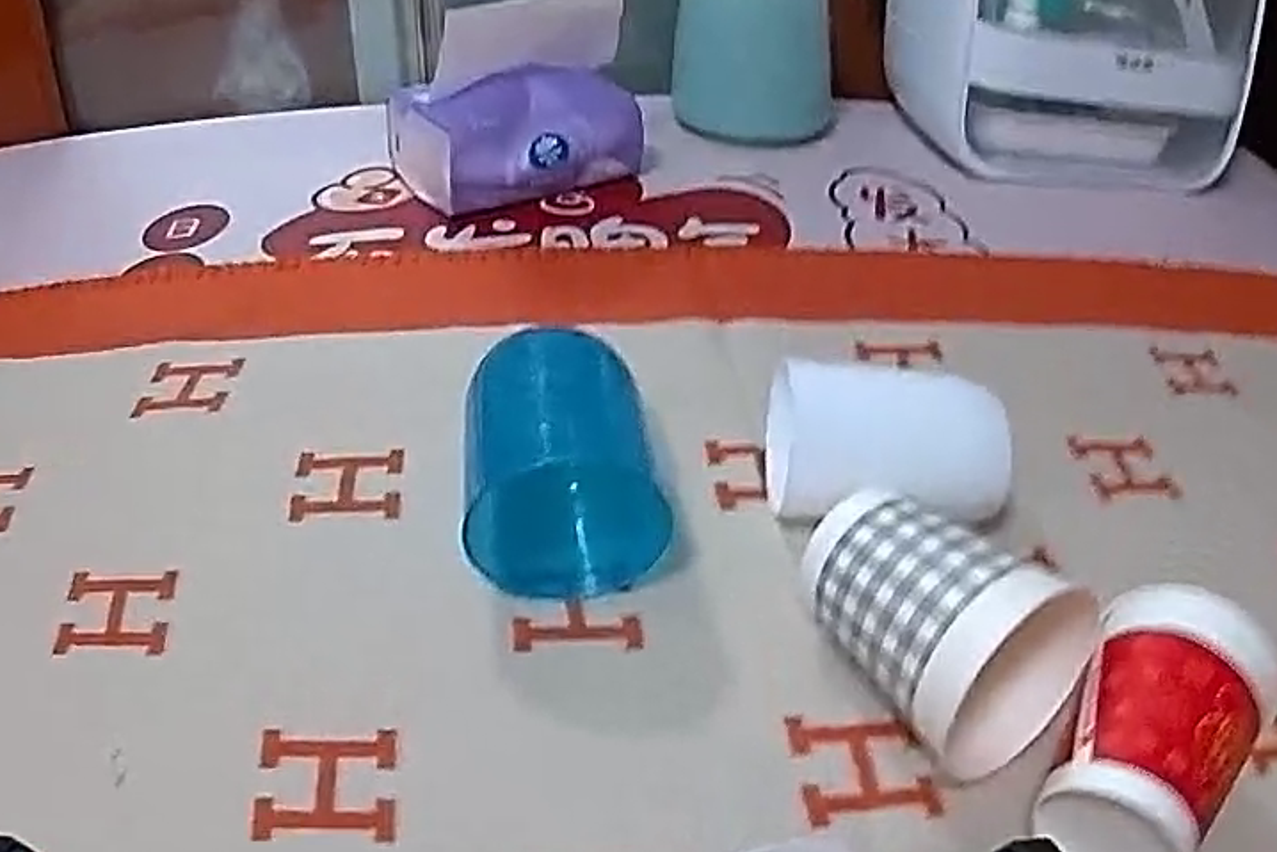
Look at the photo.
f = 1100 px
Prompt: To get the blue plastic cup seen at <568, 516> over to the white cup seen at <843, 429>, would it have to go right or left in the image?
Response: Right

Prompt: In terms of the image's left and right, which way does the white cup seen at <843, 429> go to reach the tissue pack?
Response: Left

Prompt: Would you say the blue plastic cup seen at <568, 516> is narrower than 20 centimetres? Reply YES or NO.
Response: YES

Prompt: Regarding the picture, is the tissue pack down or up from the white cup seen at <843, 429>?
Response: Up

Prompt: With respect to the camera, is the tissue pack moved farther or closer when it's brought to the white cup seen at <843, 429>?
Response: Closer

Prompt: Is the tissue pack farther from the camera or closer to it than the blue plastic cup seen at <568, 516>?
Response: Farther

Prompt: Does the blue plastic cup seen at <568, 516> need to move down or up in the image so that it reaches the tissue pack?
Response: Up

